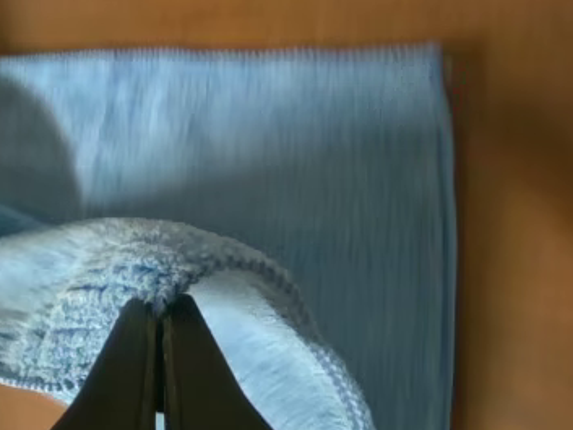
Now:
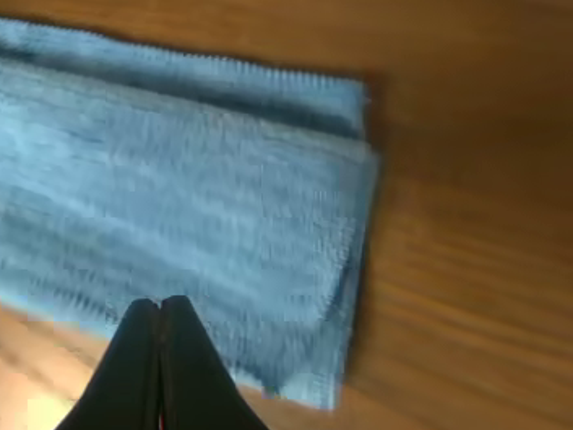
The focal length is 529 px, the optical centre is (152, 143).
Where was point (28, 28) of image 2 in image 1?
[115, 59]
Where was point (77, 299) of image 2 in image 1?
hidden
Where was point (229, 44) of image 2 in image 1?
[304, 37]
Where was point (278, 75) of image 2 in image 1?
[355, 57]
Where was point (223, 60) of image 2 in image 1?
[296, 53]
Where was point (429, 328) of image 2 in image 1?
out of view
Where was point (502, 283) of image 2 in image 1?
out of view
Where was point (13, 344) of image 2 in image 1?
hidden
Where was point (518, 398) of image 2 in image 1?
out of view
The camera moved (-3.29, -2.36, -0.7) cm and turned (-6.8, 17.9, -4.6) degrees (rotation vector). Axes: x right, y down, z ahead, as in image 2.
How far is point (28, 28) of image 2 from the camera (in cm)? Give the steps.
Same point in image 1: (115, 59)
Lens distortion: small
With the camera's turn undone = (115, 59) rotated by (6.8, -17.9, 4.6) degrees = (-54, -26)
Parallax in x = -54 − 28 = -82 px
Pixels from centre = -54 − 152 = -206 px
Depth = (focal length × move right − pixels from centre × move ahead) / parallax = (529 × (-3.29) − (-206) × (-0.7)) / (-82) = (-1740.41 − 144.2) / (-82) = -1884.61 / (-82) = 23.0 cm
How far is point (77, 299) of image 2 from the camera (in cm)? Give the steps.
Same point in image 1: hidden, so can't triangulate
Depth ≈ 20.0 cm
